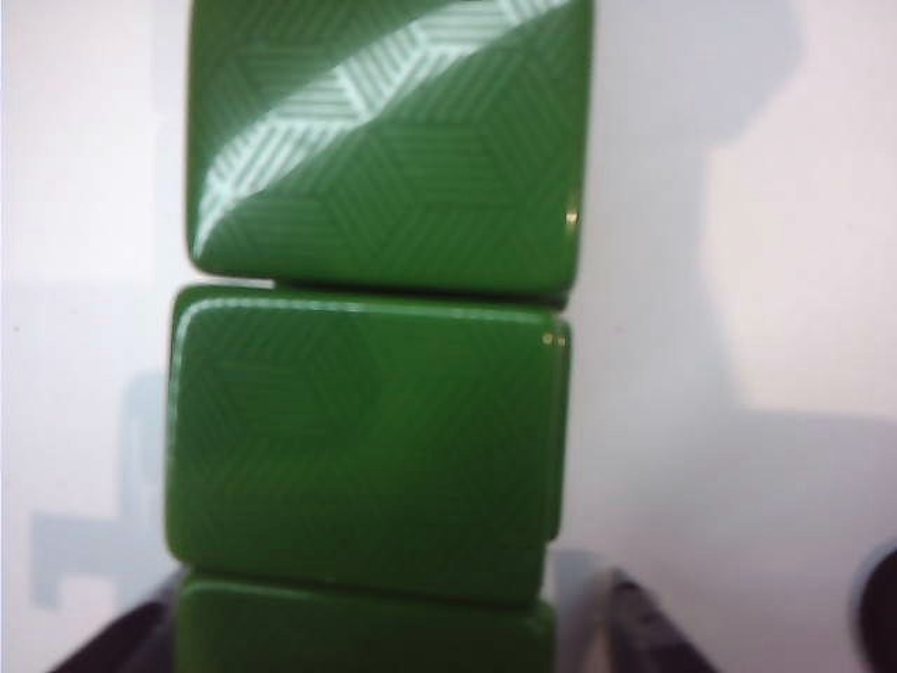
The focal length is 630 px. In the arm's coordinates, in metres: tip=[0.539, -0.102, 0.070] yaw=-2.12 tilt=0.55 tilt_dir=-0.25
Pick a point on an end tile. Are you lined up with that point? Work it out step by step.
End tile: pixel (366, 635)
Where the gripper would land: (398, 593)
Gap right in the picture ≈ 0.003 m
Gap up in the picture ≈ 0.005 m, ignoring height (the point only appears below the landing spot because of the viewpoint)
Picture right, in the arm's axes = (cos(yaw), sin(yaw)) = (cos(-2.12), sin(-2.12)) = (-0.522, -0.853)
Picture up, in the arm's axes = (-sin(yaw), cos(yaw)) = (0.853, -0.522)
Move = gap right · picture right + gap up · picture up = 0.003 · (-0.522, -0.853) + 0.005 · (0.853, -0.522) = (0.003, -0.005) m
Goal = tip + move = (0.539, -0.102) + (0.003, -0.005) = (0.542, -0.107) m
Length of the move = √(0.003² + (-0.005)²) = 0.006 m
Lined up (within 0.02 m)? 0.006 < 0.02, so yes
